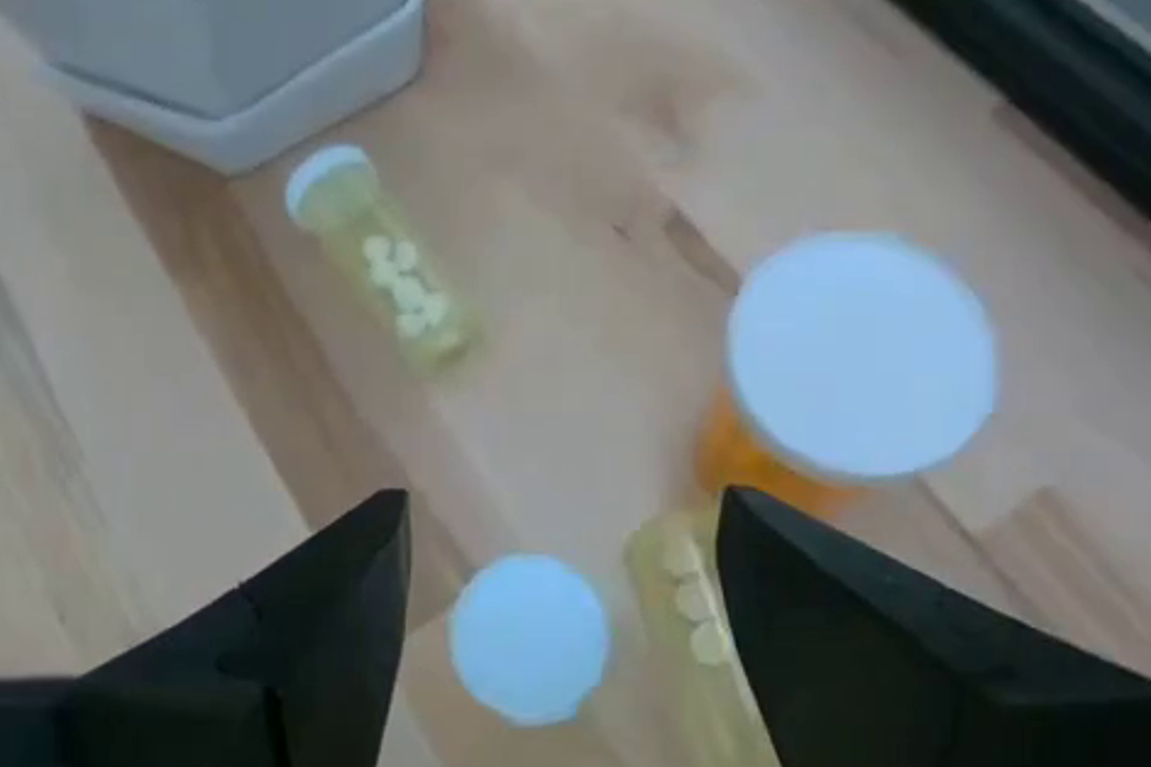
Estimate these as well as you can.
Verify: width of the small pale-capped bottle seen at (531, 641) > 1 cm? yes
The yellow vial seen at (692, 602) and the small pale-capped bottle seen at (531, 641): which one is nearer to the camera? the small pale-capped bottle
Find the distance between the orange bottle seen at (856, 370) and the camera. about 13.3 cm
